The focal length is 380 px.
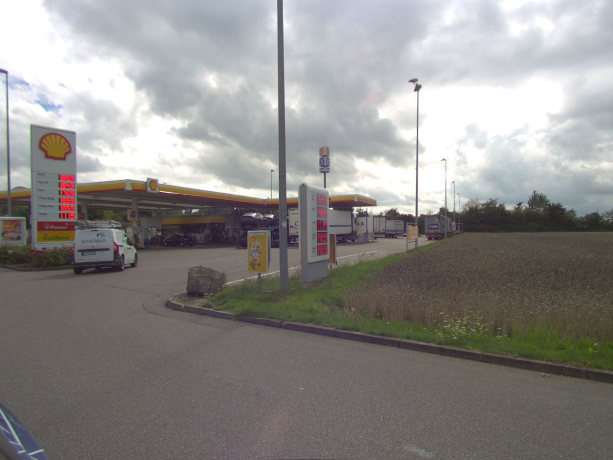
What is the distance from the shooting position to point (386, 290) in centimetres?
765

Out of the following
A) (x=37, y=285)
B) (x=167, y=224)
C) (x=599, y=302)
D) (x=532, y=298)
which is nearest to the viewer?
(x=599, y=302)

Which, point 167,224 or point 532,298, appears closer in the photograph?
point 532,298

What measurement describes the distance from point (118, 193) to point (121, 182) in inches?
97.4

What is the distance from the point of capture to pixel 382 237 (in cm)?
6816

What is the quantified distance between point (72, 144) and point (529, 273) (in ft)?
74.0

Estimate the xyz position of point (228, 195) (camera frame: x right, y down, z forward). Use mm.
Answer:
(-8761, -3756, 43118)

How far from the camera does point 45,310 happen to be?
313 inches

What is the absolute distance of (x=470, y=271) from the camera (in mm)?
9518

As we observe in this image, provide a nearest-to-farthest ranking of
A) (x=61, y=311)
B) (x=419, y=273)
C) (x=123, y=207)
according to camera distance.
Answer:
(x=61, y=311) < (x=419, y=273) < (x=123, y=207)

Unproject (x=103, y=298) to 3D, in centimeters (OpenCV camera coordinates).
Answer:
(-496, 163, 938)

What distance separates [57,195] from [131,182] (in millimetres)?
10666

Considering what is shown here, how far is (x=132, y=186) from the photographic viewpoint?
102 feet

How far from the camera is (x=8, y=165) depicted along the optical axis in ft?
83.8

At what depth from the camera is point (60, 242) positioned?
20.6m

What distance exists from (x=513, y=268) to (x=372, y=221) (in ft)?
189

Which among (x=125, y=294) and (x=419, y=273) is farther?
(x=125, y=294)

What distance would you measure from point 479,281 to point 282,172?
500 centimetres

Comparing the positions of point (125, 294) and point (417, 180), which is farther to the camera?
point (417, 180)

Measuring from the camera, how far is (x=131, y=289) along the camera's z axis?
1101cm

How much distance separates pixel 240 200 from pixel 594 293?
1610 inches

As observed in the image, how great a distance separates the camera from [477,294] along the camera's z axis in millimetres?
7326

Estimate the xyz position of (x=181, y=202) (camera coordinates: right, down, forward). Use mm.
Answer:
(-13694, -2952, 42106)
